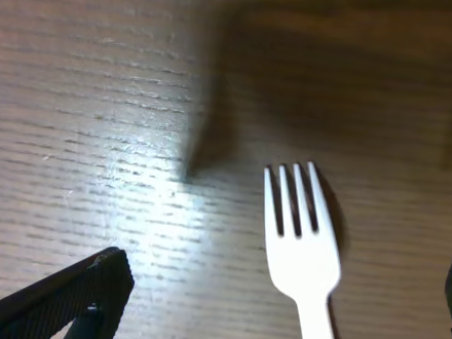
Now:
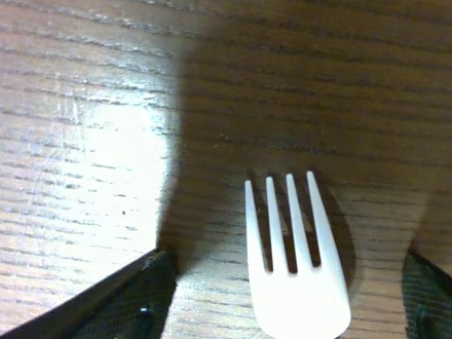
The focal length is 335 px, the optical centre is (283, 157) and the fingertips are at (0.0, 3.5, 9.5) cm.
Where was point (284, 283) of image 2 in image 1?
[293, 244]
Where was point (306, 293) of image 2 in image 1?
[308, 252]
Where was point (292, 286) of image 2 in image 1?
[298, 246]
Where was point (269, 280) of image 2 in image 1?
[282, 243]
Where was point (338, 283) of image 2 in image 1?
[331, 245]
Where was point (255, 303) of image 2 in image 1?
[270, 263]
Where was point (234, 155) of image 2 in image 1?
[256, 150]
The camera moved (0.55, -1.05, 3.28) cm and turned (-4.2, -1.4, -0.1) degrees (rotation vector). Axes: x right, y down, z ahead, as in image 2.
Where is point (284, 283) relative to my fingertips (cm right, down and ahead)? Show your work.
Match in image 1: (293, 244)
Lens distortion: small
Without the rotation = (293, 244) rotated by (4.2, 1.4, 0.1) degrees = (301, 218)
Disparity in y = 218 - 283 = -65 px
Pixels from centre = 218 - 157 = 61 px
Depth = (focal length * move down - pixels from centre * move ahead) / disparity = (335 * (-1.05) - 61 * 3.28) / (-65) = (-351.75 - 200.08) / (-65) = -551.83 / (-65) = 8.5 cm
Right of the camera = (x - centre x) * depth / focal length = (284 - 283) * 8.5 / 335 = 0.0 cm
Down from the camera = (y - centre y) * depth / focal length = (283 - 157) * 8.5 / 335 = 3.2 cm
From the fingertips = (right, down, depth) - fingertips = (0.0, 3.2, 8.5) - (0.0, 3.5, 9.5) = (0.0, -0.3, -1.0) cm
Would closing now pinch that exact spot? yes
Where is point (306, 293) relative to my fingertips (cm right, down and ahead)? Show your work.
Match in image 1: (308, 252)
Lens distortion: small
Without the rotation = (308, 252) rotated by (4.2, 1.4, 0.1) degrees = (316, 226)
Disparity in y = 226 - 293 = -67 px
Pixels from centre = 226 - 157 = 69 px
Depth = (focal length * move down - pixels from centre * move ahead) / disparity = (335 * (-1.05) - 69 * 3.28) / (-67) = (-351.75 - 226.32) / (-67) = -578.07 / (-67) = 8.6 cm
Right of the camera = (x - centre x) * depth / focal length = (306 - 283) * 8.6 / 335 = 0.6 cm
Down from the camera = (y - centre y) * depth / focal length = (293 - 157) * 8.6 / 335 = 3.5 cm
From the fingertips = (right, down, depth) - fingertips = (0.6, 3.5, 8.6) - (0.0, 3.5, 9.5) = (0.6, 0.0, -0.9) cm
Would closing now pinch that exact spot? yes
